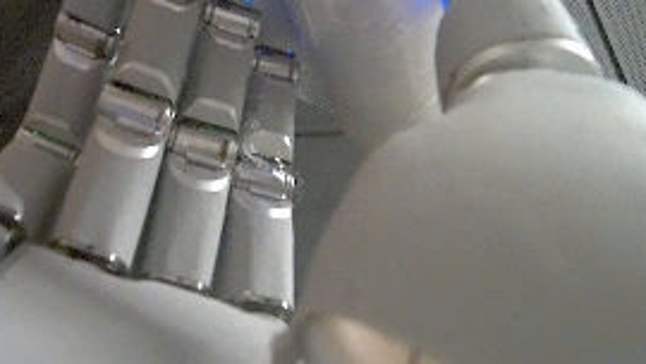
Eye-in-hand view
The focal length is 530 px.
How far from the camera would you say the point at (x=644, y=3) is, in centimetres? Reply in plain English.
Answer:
The distance between the lens and the point at (x=644, y=3) is 132.0 cm.
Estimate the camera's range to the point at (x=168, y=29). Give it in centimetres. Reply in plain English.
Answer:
The point at (x=168, y=29) is at a depth of 10.6 cm.
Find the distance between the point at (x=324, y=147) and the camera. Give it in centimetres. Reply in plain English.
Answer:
The distance from the camera to the point at (x=324, y=147) is 66.9 cm.
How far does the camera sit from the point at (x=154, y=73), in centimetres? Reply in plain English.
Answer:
The estimated depth of the point at (x=154, y=73) from the camera is 10.3 cm.
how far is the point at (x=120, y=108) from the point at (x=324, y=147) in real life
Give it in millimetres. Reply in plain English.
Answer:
Measured in 3D, the distance from the point at (x=324, y=147) to the point at (x=120, y=108) is 572 mm.
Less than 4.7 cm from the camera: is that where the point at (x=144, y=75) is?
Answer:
no
